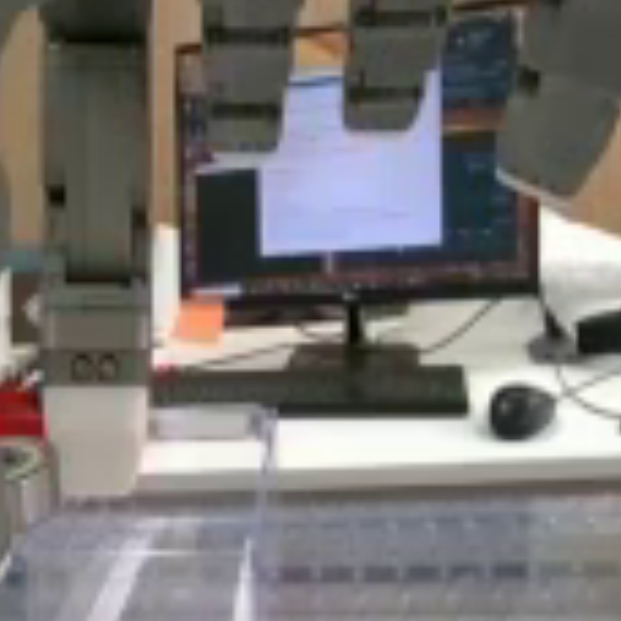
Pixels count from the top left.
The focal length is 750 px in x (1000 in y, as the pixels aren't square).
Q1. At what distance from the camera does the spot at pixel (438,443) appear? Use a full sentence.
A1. The distance between the lens and the spot at pixel (438,443) is 0.845 metres.

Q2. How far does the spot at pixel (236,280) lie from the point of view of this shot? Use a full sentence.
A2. The image puts the spot at pixel (236,280) at a depth of 1.161 metres.

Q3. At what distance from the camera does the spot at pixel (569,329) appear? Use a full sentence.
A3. The range from the camera to the spot at pixel (569,329) is 1.201 metres.

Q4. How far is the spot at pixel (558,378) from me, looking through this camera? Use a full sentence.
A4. The camera depth at the spot at pixel (558,378) is 1.057 metres.

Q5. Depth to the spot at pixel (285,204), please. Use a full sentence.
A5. Seen from the camera, the spot at pixel (285,204) lies at a depth of 1.154 metres.

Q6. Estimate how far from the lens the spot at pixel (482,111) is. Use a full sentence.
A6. Measured from the camera, the spot at pixel (482,111) is 1.119 metres away.

